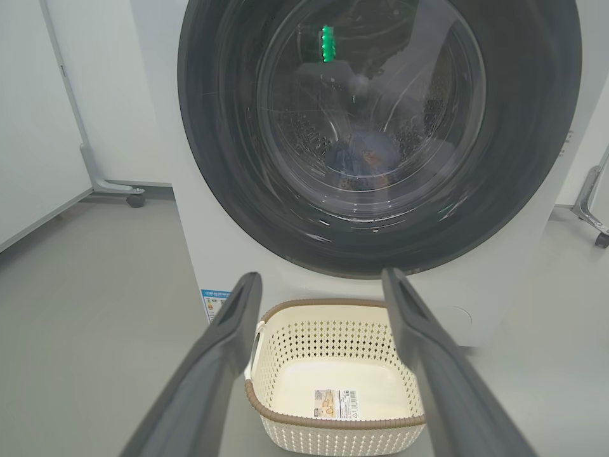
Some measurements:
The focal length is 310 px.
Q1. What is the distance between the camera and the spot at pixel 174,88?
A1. Relative to the camera, the spot at pixel 174,88 sits at a depth of 0.420 m.

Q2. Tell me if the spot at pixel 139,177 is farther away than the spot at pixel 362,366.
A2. yep

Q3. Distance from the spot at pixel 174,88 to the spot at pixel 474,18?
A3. The distance of the spot at pixel 474,18 from the spot at pixel 174,88 is about 0.374 m.

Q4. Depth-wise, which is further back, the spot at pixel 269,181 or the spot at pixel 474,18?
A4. Comparing how far the spot at pixel 269,181 and the spot at pixel 474,18 are from the camera, the farther is the spot at pixel 269,181.

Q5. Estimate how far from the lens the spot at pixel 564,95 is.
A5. Measured from the camera, the spot at pixel 564,95 is 0.326 m away.

